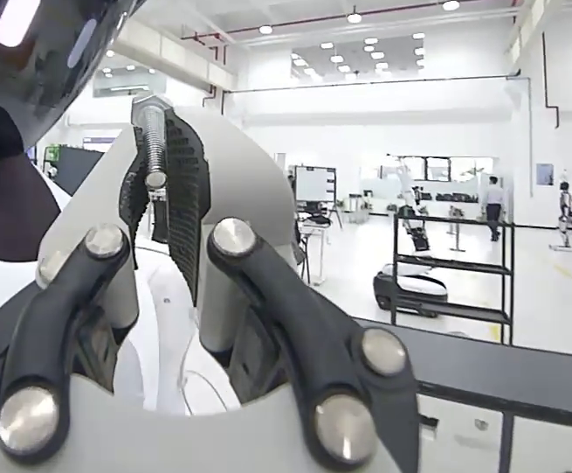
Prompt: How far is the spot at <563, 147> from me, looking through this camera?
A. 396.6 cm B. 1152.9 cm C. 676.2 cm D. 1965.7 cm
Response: C

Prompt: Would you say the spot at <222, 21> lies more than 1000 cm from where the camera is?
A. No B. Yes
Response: A

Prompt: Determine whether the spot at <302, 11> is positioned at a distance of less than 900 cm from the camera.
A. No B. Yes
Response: B

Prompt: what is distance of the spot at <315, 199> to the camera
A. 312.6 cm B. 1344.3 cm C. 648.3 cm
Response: C

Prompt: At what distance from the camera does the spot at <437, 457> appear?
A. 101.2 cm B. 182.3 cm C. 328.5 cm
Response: A

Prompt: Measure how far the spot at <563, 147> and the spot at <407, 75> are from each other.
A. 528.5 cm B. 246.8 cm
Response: B

